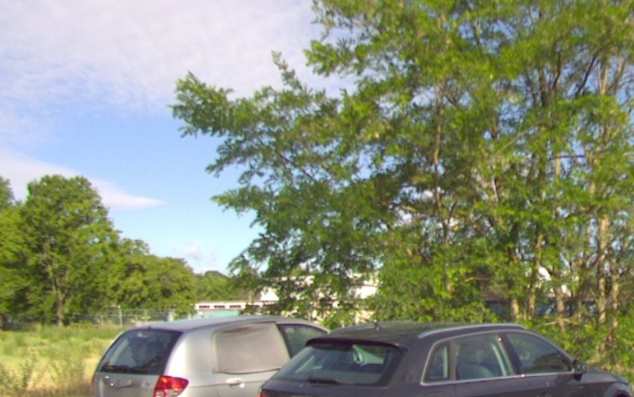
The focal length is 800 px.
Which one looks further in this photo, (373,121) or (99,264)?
(99,264)

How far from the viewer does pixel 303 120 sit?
12.3m

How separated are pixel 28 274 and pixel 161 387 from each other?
57.5 meters

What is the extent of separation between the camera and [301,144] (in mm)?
12539

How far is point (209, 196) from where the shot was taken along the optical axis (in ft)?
35.3

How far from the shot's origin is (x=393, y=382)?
5509 millimetres

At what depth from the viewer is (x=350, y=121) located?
39.1 feet

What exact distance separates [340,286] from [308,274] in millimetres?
1610

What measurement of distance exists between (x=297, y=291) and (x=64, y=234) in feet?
164

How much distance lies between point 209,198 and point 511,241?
208 inches

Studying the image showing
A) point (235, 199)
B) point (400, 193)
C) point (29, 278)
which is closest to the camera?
point (235, 199)

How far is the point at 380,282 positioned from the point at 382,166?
11.2 ft

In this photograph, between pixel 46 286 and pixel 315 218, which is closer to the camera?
pixel 315 218

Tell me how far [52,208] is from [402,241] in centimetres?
5239

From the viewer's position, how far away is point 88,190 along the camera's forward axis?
209ft

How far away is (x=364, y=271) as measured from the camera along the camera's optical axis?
36.5 ft

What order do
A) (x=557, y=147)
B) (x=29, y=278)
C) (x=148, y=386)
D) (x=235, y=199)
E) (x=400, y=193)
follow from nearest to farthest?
(x=148, y=386) → (x=235, y=199) → (x=557, y=147) → (x=400, y=193) → (x=29, y=278)

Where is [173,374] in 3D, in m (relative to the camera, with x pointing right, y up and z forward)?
(-1.26, -1.52, 7.31)

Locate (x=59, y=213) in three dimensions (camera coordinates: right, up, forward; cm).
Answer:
(-1849, -128, 6291)

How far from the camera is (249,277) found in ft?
43.2

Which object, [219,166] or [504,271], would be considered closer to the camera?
[219,166]

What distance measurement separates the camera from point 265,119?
40.9ft

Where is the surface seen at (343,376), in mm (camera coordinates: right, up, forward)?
(181, -1201, 5520)
